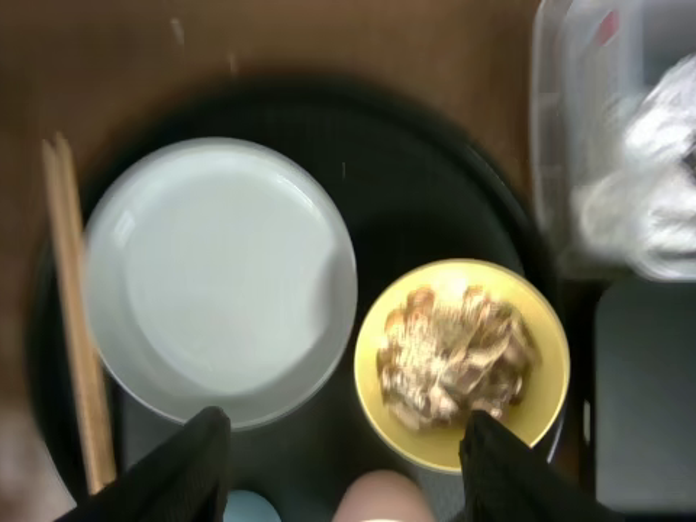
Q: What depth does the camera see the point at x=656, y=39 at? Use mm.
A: 306
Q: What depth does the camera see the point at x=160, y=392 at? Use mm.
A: 321
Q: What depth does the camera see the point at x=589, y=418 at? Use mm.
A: 307
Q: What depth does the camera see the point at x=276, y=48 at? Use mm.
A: 329
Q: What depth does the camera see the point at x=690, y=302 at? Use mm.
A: 304
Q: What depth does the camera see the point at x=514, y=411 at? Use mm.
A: 289
